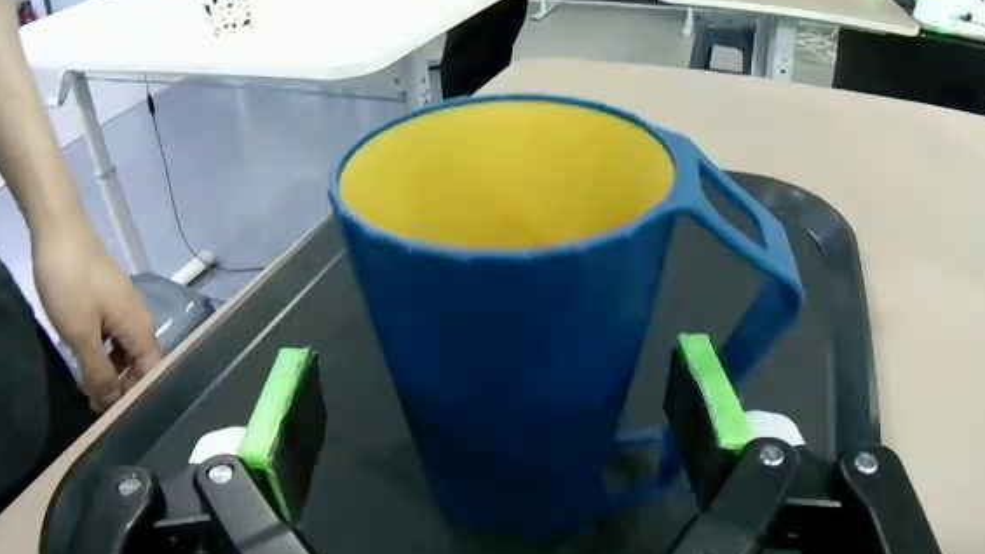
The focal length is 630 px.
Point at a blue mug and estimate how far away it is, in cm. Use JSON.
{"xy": [508, 220], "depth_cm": 17.4}
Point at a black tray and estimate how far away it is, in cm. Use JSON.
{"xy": [373, 521], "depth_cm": 18.1}
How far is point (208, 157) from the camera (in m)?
2.40
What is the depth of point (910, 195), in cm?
33.6
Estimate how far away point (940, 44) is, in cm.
118.6
